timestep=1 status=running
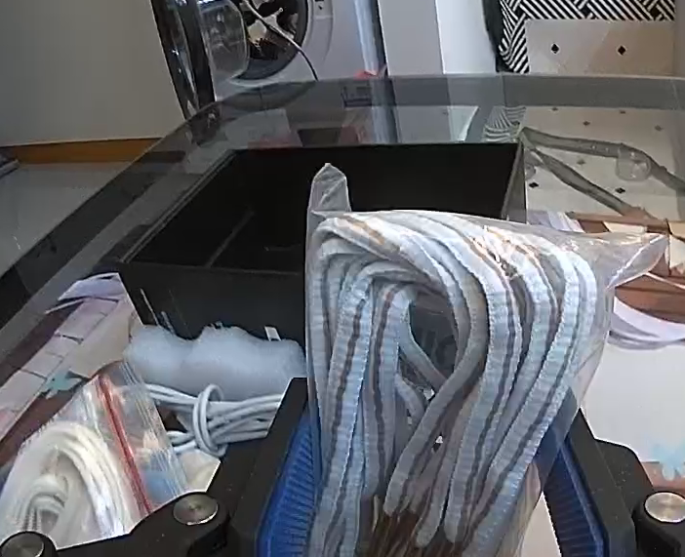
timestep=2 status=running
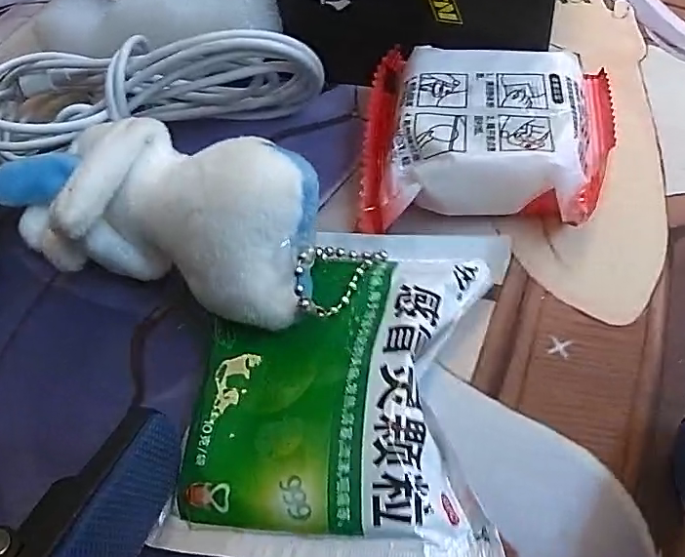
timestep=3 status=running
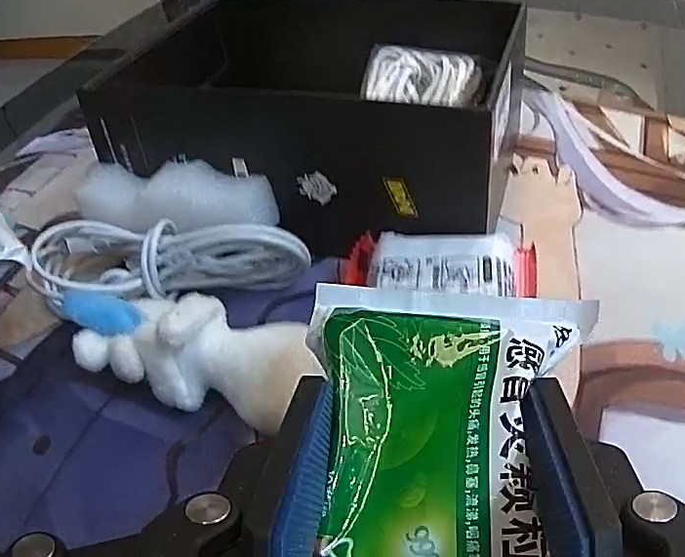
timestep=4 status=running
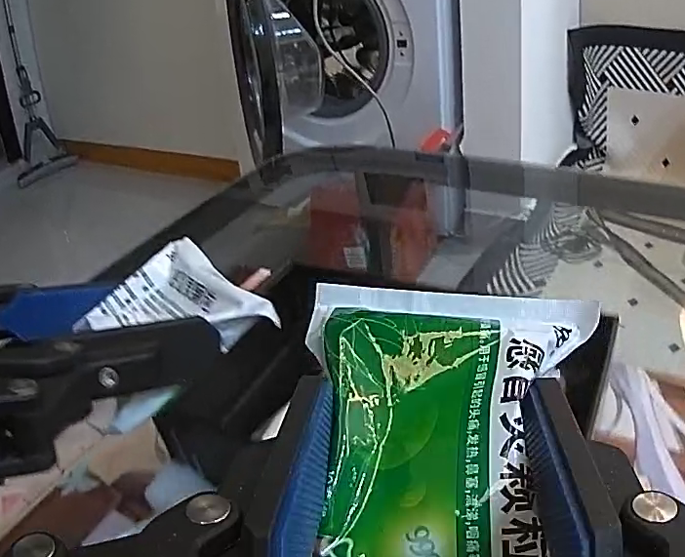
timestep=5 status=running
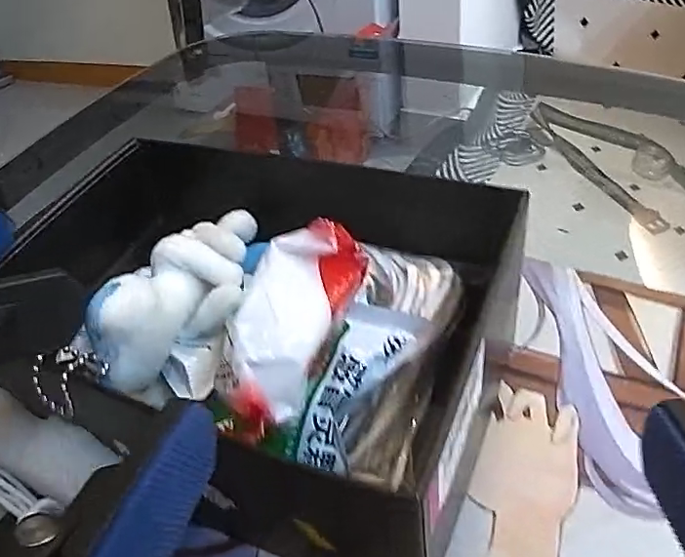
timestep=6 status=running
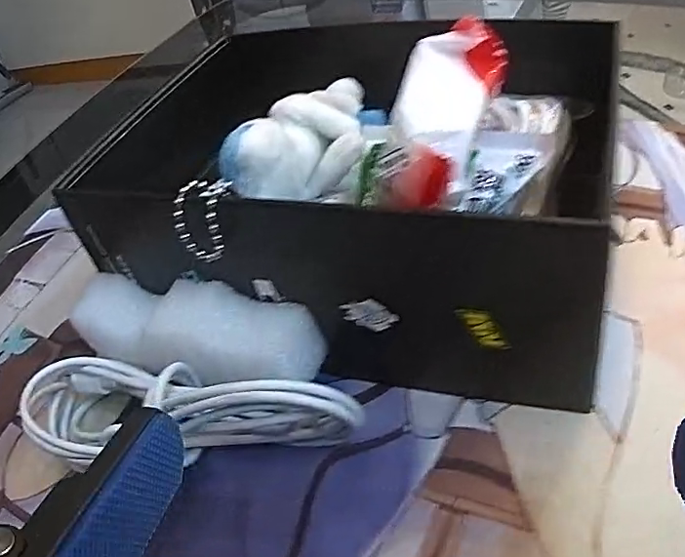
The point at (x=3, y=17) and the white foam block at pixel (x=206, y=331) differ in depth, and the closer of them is the white foam block at pixel (x=206, y=331).
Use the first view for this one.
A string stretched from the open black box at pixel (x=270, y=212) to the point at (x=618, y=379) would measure 22.8 cm.
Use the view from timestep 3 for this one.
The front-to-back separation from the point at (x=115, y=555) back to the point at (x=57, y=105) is 34.4 cm.
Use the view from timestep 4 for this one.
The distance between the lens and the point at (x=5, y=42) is 194.2 cm.
